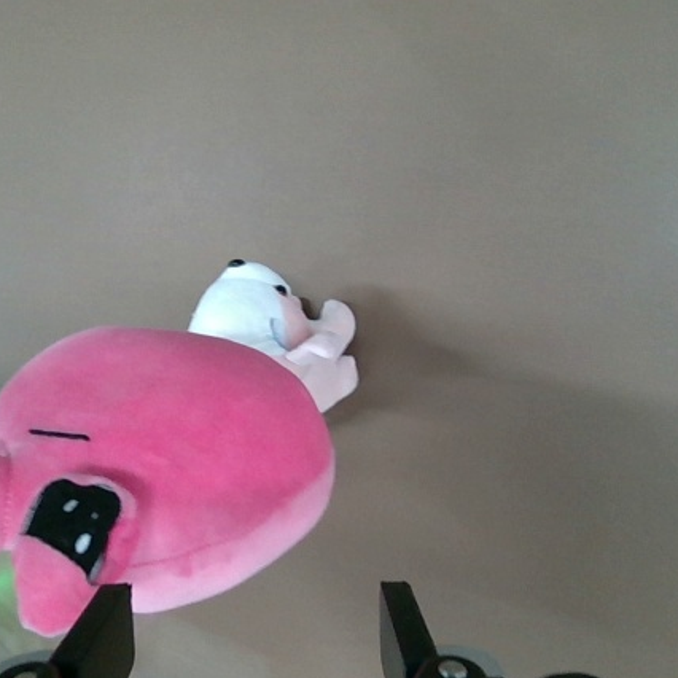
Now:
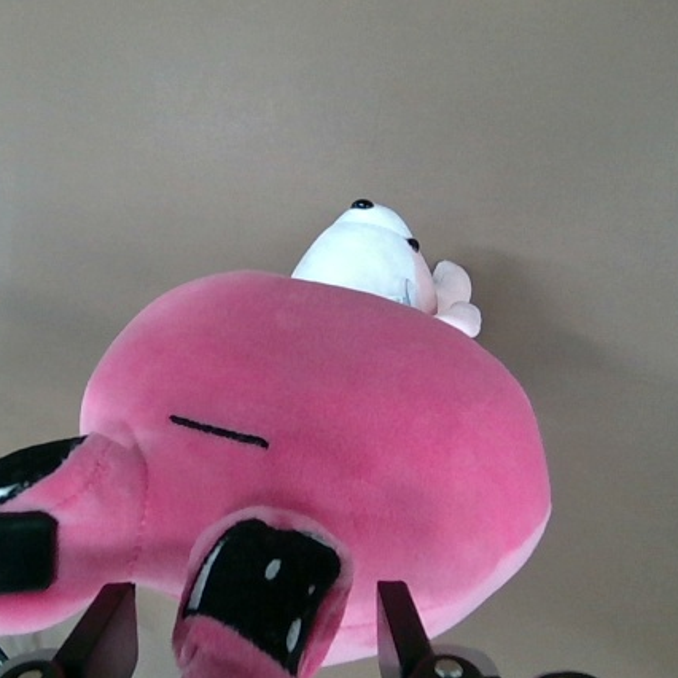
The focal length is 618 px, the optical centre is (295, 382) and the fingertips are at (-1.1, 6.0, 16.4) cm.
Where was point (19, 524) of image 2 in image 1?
out of view
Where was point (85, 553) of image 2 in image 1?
out of view
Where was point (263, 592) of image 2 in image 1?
[61, 518]
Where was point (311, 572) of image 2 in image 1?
[97, 506]
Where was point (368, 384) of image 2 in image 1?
[160, 392]
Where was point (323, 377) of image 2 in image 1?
[129, 391]
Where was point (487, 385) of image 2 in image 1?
[260, 385]
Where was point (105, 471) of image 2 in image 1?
out of view
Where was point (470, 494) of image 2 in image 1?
[240, 459]
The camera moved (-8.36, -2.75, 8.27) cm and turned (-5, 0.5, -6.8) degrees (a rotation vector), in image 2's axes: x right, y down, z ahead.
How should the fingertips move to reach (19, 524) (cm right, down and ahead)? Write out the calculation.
In image 1: out of view, so can't triangulate
Estimated depth ≈ 16.2 cm
Right of the camera = (x - centre x) · depth / focal length = (19 - 295) · 16.2 / 618 = -7.2 cm
Down from the camera = (y - centre y) · depth / focal length = (524 - 382) · 16.2 / 618 = 3.7 cm
Offset = (right, down, depth) - fingertips = (-7.2, 3.7, 16.2) - (-1.1, 6.0, 16.4) = (-6.1, -2.3, -0.2) cm
Would closing now pinch that exact spot? no
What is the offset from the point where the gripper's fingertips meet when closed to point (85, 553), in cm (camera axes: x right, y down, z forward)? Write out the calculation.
In image 1: out of view, so can't triangulate
Estimated depth ≈ 17.1 cm
Right of the camera = (x - centre x) · depth / focal length = (85 - 295) · 17.1 / 618 = -5.8 cm
Down from the camera = (y - centre y) · depth / focal length = (553 - 382) · 17.1 / 618 = 4.7 cm
Offset = (right, down, depth) - fingertips = (-5.8, 4.7, 17.1) - (-1.1, 6.0, 16.4) = (-4.7, -1.3, 0.7) cm
Would closing now pinch that exact spot? maybe
